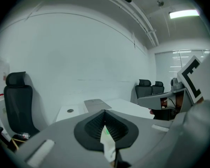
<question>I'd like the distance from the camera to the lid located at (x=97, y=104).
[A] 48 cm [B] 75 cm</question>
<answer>[A] 48 cm</answer>
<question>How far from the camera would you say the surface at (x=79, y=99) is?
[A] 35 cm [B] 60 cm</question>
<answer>[B] 60 cm</answer>
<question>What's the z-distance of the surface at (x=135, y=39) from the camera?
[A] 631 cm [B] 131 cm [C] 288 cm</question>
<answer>[B] 131 cm</answer>
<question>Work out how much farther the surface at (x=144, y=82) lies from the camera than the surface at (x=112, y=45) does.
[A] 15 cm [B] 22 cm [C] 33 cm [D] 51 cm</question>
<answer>[C] 33 cm</answer>
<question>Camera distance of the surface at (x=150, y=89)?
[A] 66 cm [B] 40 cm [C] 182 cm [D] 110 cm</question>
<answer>[D] 110 cm</answer>
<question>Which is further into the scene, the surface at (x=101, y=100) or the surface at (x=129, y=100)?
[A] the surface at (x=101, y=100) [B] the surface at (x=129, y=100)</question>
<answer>[B] the surface at (x=129, y=100)</answer>
